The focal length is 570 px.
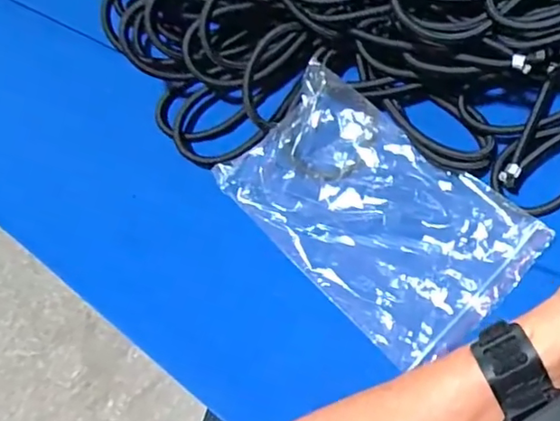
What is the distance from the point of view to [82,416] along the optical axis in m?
1.204

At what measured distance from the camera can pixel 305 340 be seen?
0.551 metres

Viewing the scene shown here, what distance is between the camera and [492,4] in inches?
16.88

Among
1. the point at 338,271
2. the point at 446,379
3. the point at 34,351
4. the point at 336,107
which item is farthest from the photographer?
the point at 34,351

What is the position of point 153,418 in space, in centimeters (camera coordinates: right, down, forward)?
(-23.0, 39.3, 112.1)

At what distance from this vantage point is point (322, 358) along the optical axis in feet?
1.806

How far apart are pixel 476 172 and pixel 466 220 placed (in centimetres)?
4.5

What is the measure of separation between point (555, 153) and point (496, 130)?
5.2 cm

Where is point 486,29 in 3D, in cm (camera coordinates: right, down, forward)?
(16.1, -14.1, 42.5)

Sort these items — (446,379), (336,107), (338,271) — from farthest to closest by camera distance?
(336,107) → (338,271) → (446,379)

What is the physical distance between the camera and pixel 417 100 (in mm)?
489

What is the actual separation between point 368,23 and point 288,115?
110mm

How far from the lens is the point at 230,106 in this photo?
55.0cm

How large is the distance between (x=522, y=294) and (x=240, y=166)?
243mm

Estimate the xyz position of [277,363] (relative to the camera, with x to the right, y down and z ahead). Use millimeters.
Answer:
(1, 143, 535)

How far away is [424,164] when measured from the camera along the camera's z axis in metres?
0.456

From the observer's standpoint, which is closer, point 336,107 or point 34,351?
point 336,107

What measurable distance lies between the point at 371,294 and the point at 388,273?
0.072ft

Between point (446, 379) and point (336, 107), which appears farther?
point (336, 107)

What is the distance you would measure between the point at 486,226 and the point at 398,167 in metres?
0.087

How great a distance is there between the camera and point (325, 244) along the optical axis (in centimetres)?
43.5

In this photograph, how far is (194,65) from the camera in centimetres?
50.7
